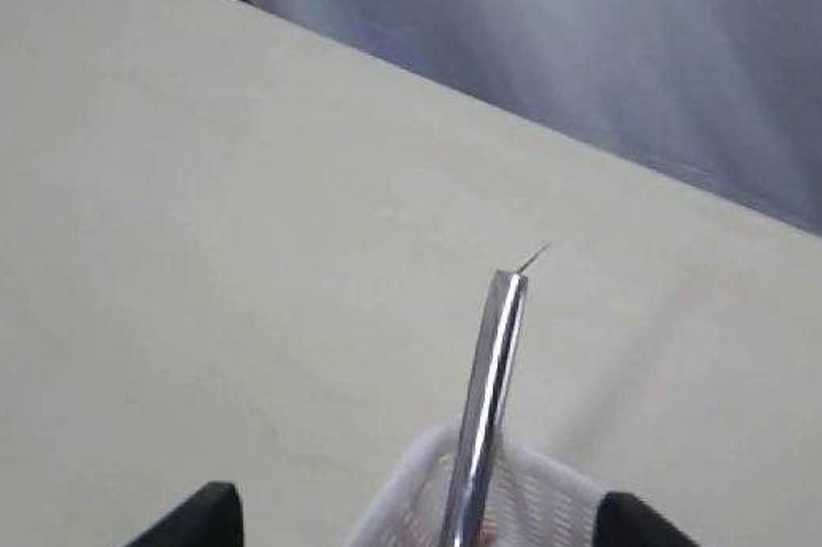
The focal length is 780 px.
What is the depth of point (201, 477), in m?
0.340
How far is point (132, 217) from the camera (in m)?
0.415
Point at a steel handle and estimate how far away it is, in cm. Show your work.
Pixel: (484, 411)
Edges: (459, 428), (498, 436)
Size in pixels = sqrt((498 - 459)**2 + (436 - 428)**2) = 40 px
Actual size ~ 1.1 cm
Distance = focal length * actual size / size in pixels = 780 * 1.1 / 40 = 21.5 cm
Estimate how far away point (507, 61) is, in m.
0.803
